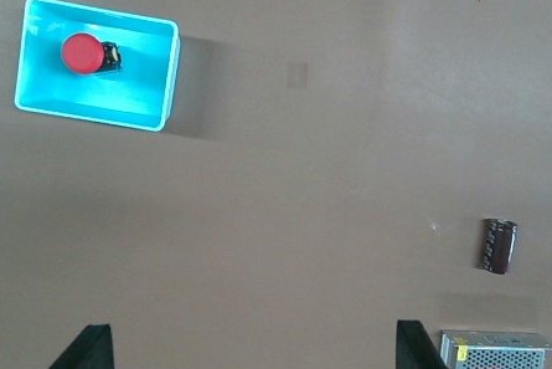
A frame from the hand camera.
Does the red button located at (80, 54) appear on the left or right relative to the tool tip? Tell me briefly.
Looks like left.
Report the distance the cyan box located at (93, 103) lies ahead of the fingertips along the gripper's heading. Tell me briefly.
38.9 cm ahead.
What depth would a depth sensor at the camera report for the red button located at (80, 54)? Tell me briefly.
Approximately 45.9 cm.
Sideways distance, fingertips to the cyan box located at (93, 103)? Tell me briefly.
Roughly 21.1 cm left for the cyan box located at (93, 103).
Homework: in the wrist camera image, how far above or below the gripper axis is the red button located at (80, 54)? Answer in a sentence.
Move 13.0 cm up.
